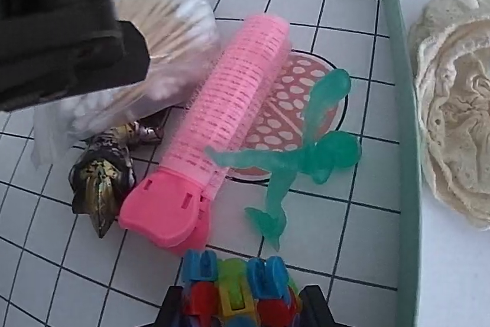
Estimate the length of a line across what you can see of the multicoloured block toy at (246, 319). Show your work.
Real span ≈ 3.3 cm
Opposite edges: (184, 319), (298, 319)
Apparent span = 298 - 184 = 114 px
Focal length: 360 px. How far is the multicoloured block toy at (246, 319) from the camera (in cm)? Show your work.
Depth = focal length · real span / apparent span = 360 · 3.3 / 114 = 10.4 cm
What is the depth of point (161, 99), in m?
0.137
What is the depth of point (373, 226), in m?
0.132
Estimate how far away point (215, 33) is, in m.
0.142
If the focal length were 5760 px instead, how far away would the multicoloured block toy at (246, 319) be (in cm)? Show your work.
Depth = focal length · real span / apparent span = 5760 · 3.3 / 114 = 166.7 cm
